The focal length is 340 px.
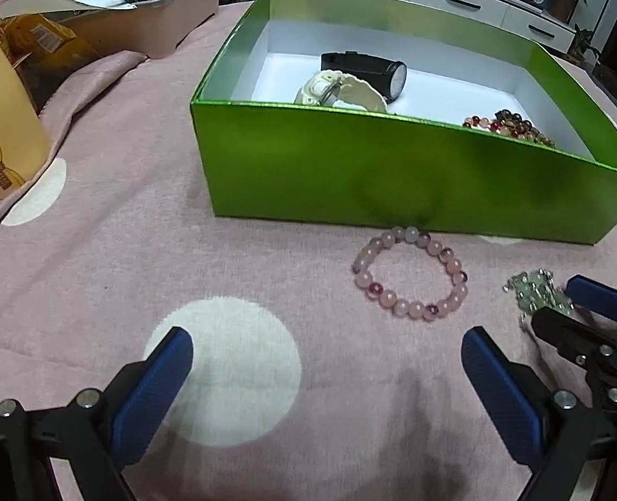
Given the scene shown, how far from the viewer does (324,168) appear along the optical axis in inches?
5.69

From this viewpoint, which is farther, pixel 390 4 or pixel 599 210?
pixel 390 4

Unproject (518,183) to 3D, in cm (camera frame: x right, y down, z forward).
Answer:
(10.6, -3.3, 14.2)

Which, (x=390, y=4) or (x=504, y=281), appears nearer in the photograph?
(x=504, y=281)

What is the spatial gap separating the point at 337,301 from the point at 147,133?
0.585ft

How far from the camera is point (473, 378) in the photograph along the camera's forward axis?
0.322 feet

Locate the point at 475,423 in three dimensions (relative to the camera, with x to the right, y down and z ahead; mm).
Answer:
(76, 82, 126)

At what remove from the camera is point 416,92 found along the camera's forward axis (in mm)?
263

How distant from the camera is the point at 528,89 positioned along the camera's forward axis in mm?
262

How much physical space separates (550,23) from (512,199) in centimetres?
223.9

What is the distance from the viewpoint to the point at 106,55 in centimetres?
26.5

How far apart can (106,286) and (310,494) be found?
13.7 centimetres

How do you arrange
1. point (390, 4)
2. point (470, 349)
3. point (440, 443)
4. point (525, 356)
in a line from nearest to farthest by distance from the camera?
1. point (470, 349)
2. point (440, 443)
3. point (525, 356)
4. point (390, 4)

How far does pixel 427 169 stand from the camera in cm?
14.1

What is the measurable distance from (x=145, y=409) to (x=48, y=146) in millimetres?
235

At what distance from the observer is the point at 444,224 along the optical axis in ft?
0.573

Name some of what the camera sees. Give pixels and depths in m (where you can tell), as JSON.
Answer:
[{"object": "green box", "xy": [412, 172], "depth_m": 0.143}, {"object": "cream watch", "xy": [340, 90]}, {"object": "pink bead bracelet", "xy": [411, 279]}, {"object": "black watch", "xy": [369, 70], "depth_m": 0.229}, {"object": "pen tray", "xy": [146, 14], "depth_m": 0.234}]

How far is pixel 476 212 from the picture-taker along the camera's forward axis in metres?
0.165
